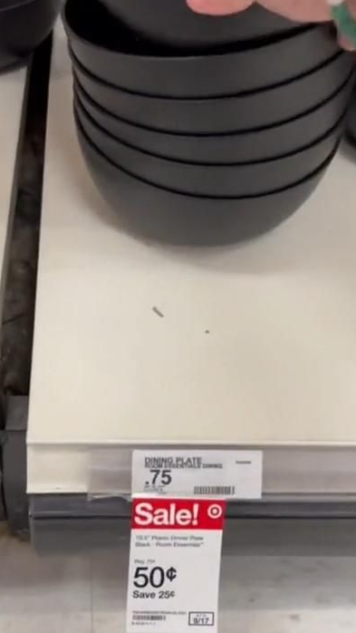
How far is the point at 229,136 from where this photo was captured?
1.96 feet

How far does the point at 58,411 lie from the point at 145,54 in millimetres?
233

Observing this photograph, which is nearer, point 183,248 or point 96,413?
point 96,413

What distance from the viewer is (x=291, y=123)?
0.61 m

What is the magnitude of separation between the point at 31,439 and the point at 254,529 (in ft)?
0.55

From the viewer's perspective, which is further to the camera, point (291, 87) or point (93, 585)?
point (93, 585)

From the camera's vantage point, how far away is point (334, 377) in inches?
24.8

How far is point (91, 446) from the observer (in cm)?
59

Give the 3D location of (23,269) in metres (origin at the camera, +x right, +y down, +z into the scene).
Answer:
(-0.14, -0.04, 0.83)

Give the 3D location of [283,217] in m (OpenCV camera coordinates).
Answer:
(0.08, -0.07, 0.68)

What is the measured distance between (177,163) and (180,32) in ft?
0.31

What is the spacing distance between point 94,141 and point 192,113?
3.7 inches

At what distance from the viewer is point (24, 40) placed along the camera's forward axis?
0.83 m

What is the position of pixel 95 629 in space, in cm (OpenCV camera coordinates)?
(-6, 24, 72)

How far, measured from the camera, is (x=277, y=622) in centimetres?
74

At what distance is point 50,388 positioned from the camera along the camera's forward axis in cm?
61

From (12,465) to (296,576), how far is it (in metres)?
0.28

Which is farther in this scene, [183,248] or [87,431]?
[183,248]

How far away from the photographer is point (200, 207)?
2.10ft

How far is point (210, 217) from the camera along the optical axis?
65 centimetres

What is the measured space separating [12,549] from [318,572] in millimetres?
251
